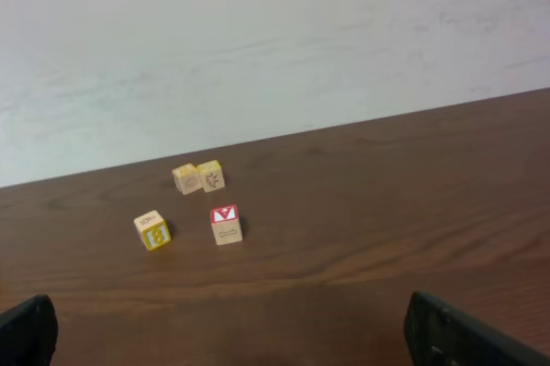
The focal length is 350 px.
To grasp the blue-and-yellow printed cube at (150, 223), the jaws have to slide left.
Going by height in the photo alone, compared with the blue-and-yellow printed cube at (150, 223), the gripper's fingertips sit lower.
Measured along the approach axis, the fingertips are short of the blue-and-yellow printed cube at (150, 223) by 27.5 cm.
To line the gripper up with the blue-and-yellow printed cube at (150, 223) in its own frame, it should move 8.3 cm left and 12.3 cm down.
